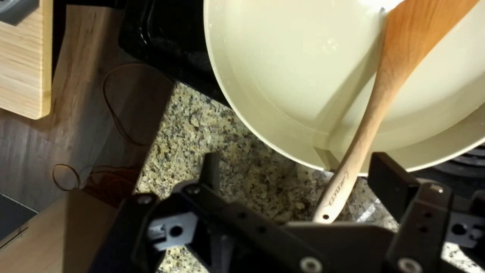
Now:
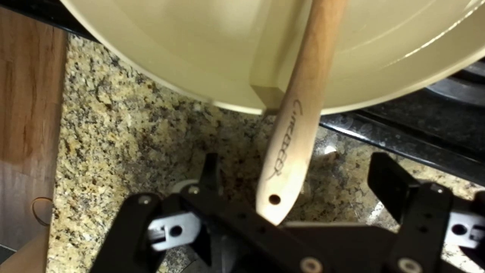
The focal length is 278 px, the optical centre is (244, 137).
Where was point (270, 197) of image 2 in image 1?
[323, 215]
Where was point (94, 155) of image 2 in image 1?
[177, 158]
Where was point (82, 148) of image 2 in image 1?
[169, 152]
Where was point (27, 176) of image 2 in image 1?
[51, 144]
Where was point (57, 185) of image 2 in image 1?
[144, 174]
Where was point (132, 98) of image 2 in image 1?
[215, 125]
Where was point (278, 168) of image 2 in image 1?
[331, 202]
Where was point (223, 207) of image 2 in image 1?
on the gripper
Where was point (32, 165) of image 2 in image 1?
[57, 134]
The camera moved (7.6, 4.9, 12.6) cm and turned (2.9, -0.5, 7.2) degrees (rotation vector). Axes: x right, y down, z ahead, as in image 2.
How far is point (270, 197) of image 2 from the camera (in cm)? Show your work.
In image 1: (323, 215)
Lens distortion: small
Corrected for the turn = (323, 215) rotated by (-2.9, 0.5, -7.2) degrees = (337, 220)
Shift in x = 337 - 270 = 67 px
Pixels from centre = 337 - 244 = 93 px
Depth = (focal length * move right - pixels from centre * move ahead) / shift = (278 * 7.6 - 93 * 12.6) / 67 = (2112.8 - 1171.8) / 67 = 941 / 67 = 14.0 cm
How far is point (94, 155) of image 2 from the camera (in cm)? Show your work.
In image 1: (177, 158)
Lens distortion: small
Corrected for the turn = (177, 158) rotated by (-2.9, 0.5, -7.2) degrees = (183, 180)
Shift in x = 183 - 94 = 89 px
Pixels from centre = 183 - 244 = -61 px
Depth = (focal length * move right - pixels from centre * move ahead) / shift = (278 * 7.6 - (-61) * 12.6) / 89 = (2112.8 - (-768.6)) / 89 = 2881.4 / 89 = 32.4 cm
